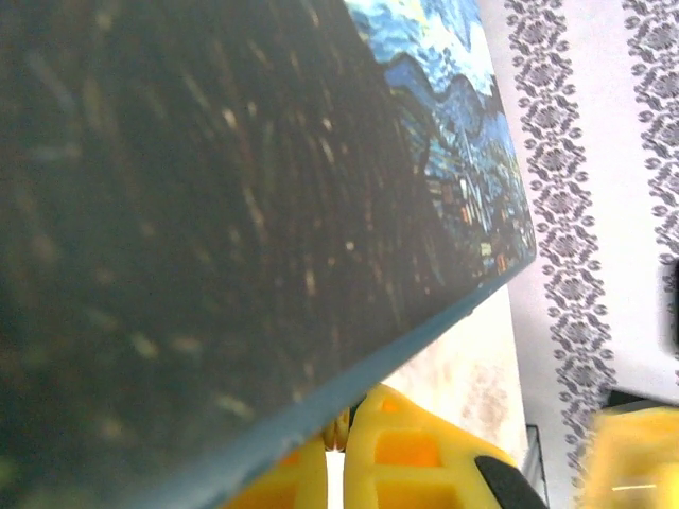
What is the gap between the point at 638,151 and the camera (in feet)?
1.71

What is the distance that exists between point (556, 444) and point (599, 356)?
0.466ft

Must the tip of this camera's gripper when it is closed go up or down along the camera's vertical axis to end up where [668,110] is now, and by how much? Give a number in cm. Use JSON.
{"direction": "up", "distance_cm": 21.3}

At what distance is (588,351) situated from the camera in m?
0.56

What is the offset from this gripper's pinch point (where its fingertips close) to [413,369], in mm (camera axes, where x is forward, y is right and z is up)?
(160, 48, -34)

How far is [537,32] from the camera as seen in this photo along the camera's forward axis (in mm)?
572

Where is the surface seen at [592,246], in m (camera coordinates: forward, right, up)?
(0.551, 0.347, 0.015)

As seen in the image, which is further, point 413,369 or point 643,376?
point 643,376

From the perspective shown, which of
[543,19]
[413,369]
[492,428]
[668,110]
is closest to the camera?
[413,369]

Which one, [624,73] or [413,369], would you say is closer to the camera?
[413,369]

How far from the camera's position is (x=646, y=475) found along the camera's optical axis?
0.10 m

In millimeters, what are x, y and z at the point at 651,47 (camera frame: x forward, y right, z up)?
(507, 392, 259)

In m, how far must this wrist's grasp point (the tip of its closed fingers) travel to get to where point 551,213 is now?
0.58

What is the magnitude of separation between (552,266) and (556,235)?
4.3 centimetres

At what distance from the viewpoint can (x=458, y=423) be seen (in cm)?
31.3

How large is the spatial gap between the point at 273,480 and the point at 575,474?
2.224ft

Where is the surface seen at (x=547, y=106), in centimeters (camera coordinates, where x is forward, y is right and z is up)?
(57.1, 29.7, 20.9)

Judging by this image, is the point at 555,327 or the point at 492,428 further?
the point at 555,327

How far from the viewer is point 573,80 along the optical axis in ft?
1.81

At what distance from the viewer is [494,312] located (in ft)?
1.50

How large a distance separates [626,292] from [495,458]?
0.59 m

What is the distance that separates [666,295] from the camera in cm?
51.2

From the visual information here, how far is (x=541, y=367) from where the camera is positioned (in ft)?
1.94

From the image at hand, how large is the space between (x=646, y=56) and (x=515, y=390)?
1.452ft

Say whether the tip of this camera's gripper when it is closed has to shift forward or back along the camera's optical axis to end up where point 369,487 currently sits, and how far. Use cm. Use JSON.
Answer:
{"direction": "back", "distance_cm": 3.8}

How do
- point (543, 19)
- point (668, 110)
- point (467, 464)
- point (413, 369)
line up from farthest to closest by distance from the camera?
point (543, 19) > point (668, 110) > point (413, 369) > point (467, 464)

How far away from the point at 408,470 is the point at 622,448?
0.279ft
